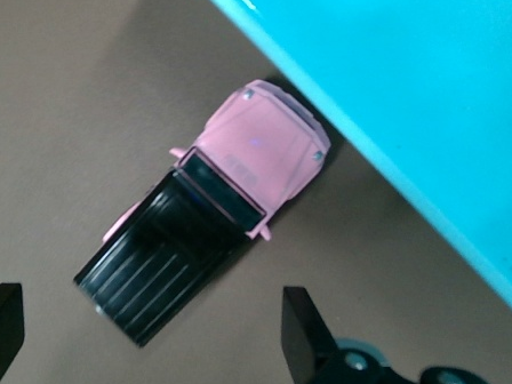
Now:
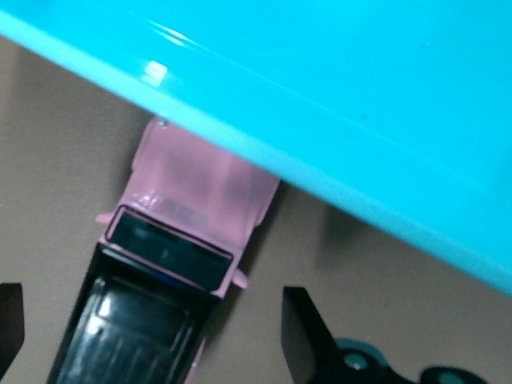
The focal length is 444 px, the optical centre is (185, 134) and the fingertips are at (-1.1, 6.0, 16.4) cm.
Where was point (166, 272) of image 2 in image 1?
[217, 206]
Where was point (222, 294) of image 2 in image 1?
[252, 236]
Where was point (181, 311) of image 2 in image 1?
[218, 238]
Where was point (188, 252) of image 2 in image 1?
[234, 199]
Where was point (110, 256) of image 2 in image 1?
[177, 180]
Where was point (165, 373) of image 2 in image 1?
[188, 280]
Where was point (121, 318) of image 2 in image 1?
[170, 227]
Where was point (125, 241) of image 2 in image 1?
[190, 173]
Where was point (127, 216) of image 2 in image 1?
[195, 156]
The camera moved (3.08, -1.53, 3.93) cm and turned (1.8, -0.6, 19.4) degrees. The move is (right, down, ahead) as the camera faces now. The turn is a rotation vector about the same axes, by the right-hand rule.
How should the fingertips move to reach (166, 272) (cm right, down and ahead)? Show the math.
In image 1: (217, 206)
Lens distortion: small
With the camera's turn undone = (217, 206) rotated by (-1.8, 0.6, -19.4) degrees = (246, 205)
Parallax in x = 246 - 166 = 80 px
Pixels from centre = 246 - 185 = 61 px
Depth = (focal length · move right - pixels from centre · move ahead) / parallax = (444 · 3.08 - 61 · 3.93) / 80 = (1367.52 - 239.73) / 80 = 1127.79 / 80 = 14.1 cm
Right of the camera = (x - centre x) · depth / focal length = (166 - 185) · 14.1 / 444 = -0.6 cm
Down from the camera = (y - centre y) · depth / focal length = (272 - 134) · 14.1 / 444 = 4.4 cm
From the fingertips = (right, down, depth) - fingertips = (-0.6, 4.4, 14.1) - (-1.1, 6.0, 16.4) = (0.5, -1.6, -2.3) cm
Between the fingers? no
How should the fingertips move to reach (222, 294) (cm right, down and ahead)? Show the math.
In image 1: (252, 236)
Lens distortion: small
With the camera's turn undone = (252, 236) rotated by (-1.8, 0.6, -19.4) degrees = (290, 222)
Parallax in y = 222 - 294 = -72 px
Pixels from centre = 222 - 134 = 88 px
Depth = (focal length · move down - pixels from centre · move ahead) / parallax = (444 · (-1.53) - 88 · 3.93) / (-72) = (-679.32 - 345.84) / (-72) = -1025.16 / (-72) = 14.2 cm
Right of the camera = (x - centre x) · depth / focal length = (222 - 185) · 14.2 / 444 = 1.2 cm
Down from the camera = (y - centre y) · depth / focal length = (294 - 134) · 14.2 / 444 = 5.1 cm
From the fingertips = (right, down, depth) - fingertips = (1.2, 5.1, 14.2) - (-1.1, 6.0, 16.4) = (2.3, -0.9, -2.2) cm
Between the fingers? maybe
